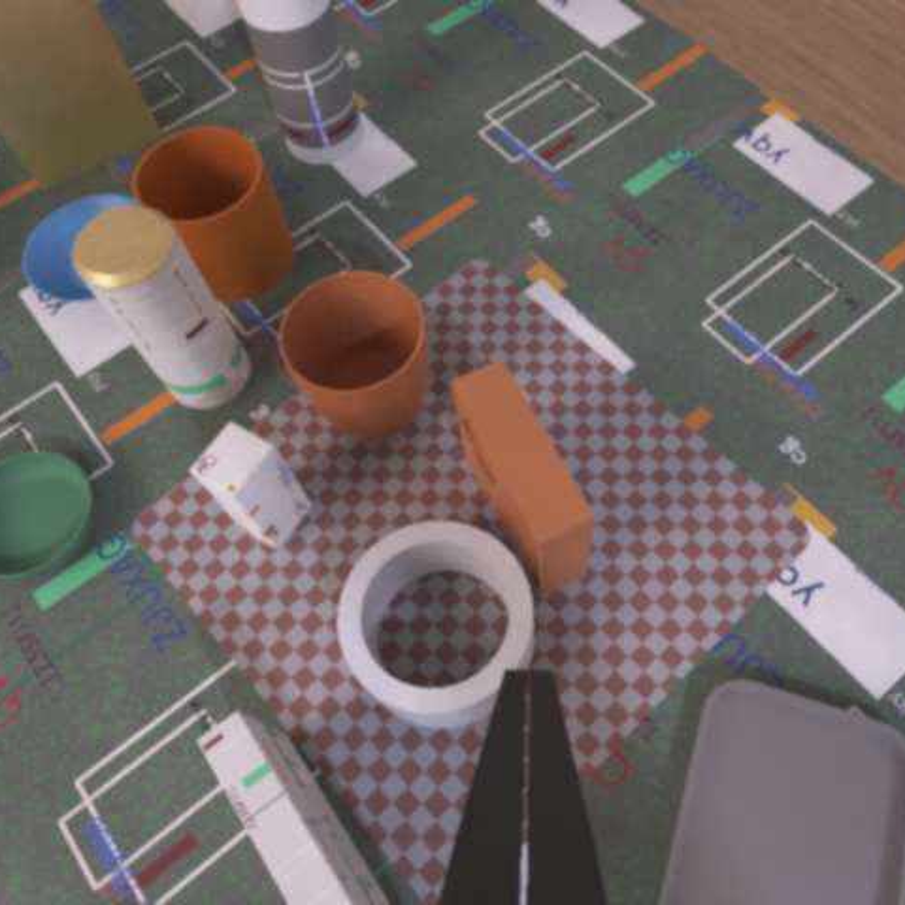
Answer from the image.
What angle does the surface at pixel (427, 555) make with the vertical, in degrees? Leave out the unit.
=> 0
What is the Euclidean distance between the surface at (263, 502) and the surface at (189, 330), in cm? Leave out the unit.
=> 10.8
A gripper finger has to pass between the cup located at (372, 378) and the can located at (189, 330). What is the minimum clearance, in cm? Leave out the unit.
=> 4.3
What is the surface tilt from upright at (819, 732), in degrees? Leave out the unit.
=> 90
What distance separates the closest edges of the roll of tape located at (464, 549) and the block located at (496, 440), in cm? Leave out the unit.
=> 0.8
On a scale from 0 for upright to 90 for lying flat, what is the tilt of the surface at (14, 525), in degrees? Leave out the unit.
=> 90
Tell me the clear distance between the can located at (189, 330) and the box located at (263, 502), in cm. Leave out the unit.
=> 6.6
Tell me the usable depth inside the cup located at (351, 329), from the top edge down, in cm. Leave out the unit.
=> 7.0
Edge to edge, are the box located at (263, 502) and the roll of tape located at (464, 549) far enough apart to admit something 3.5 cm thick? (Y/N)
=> Y.
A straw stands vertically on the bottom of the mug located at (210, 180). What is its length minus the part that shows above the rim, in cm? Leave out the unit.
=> 7.7
